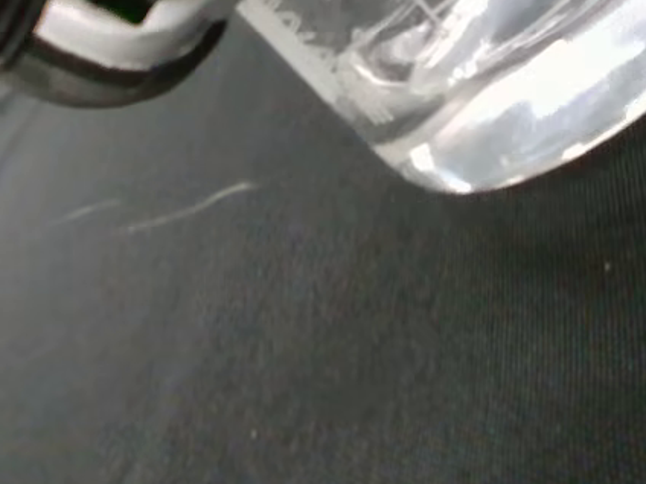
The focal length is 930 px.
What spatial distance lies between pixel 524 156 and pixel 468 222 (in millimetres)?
16

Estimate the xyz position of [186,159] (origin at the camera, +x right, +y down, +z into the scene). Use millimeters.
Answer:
(-37, -23, 252)

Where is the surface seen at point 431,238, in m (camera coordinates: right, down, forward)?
(0.017, -0.001, 0.144)

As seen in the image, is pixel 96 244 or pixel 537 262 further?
pixel 96 244

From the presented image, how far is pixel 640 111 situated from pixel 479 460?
0.163 feet

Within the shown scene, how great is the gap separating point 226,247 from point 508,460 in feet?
0.334

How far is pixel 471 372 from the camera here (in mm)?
121

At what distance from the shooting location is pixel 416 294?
0.138 meters

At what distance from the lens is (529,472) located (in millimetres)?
104

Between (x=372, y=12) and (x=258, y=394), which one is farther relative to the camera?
(x=258, y=394)

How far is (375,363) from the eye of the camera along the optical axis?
0.447 feet

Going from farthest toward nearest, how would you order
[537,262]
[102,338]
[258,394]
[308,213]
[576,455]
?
[102,338]
[308,213]
[258,394]
[537,262]
[576,455]

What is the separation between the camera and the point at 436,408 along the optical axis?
12.1cm

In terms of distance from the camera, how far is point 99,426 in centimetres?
19.0

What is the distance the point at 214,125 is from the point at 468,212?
0.124 m

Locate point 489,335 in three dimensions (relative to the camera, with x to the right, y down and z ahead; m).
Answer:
(0.022, 0.012, 0.122)

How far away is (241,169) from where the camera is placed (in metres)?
0.217

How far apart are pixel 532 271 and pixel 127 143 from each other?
0.205 meters

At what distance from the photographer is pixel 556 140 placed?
0.126 m

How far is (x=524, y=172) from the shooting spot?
130 mm

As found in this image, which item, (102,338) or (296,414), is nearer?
(296,414)

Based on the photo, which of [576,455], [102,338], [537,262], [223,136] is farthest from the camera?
[223,136]

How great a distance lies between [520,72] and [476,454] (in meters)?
0.050
